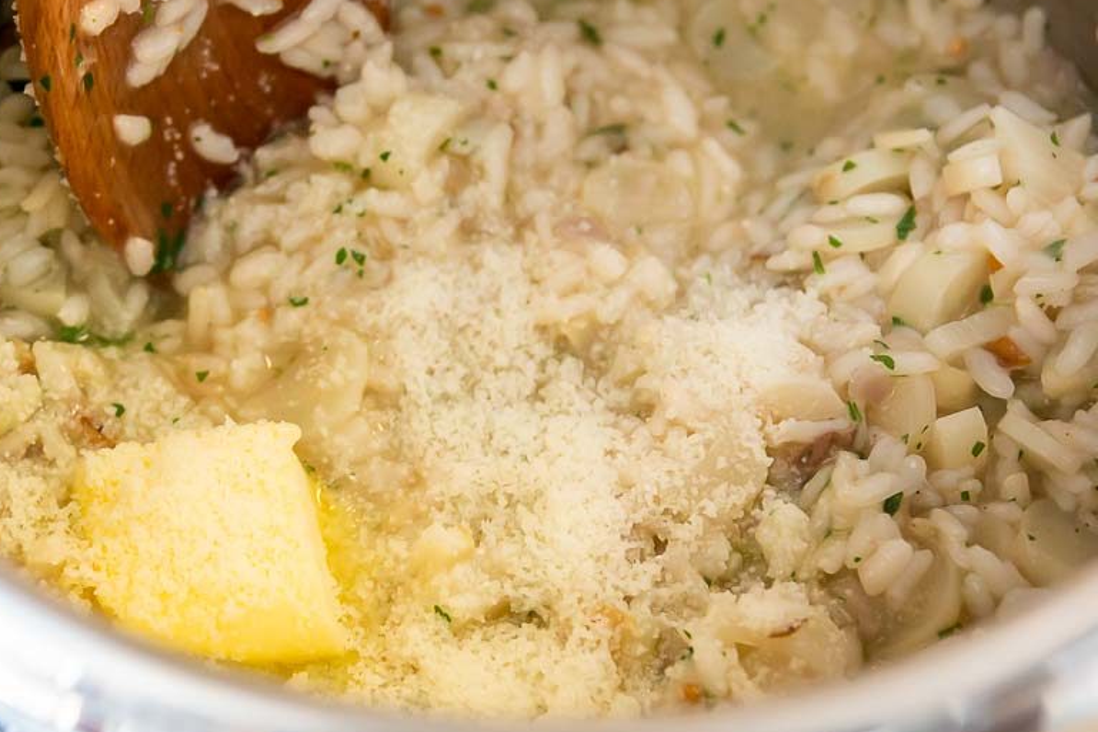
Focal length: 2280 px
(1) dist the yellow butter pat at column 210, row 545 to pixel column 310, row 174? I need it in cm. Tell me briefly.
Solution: Looks like 8.5 cm.
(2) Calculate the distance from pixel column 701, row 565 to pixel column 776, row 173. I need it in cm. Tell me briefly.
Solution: They're about 8.7 cm apart.
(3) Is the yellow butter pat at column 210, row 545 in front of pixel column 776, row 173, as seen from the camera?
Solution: yep
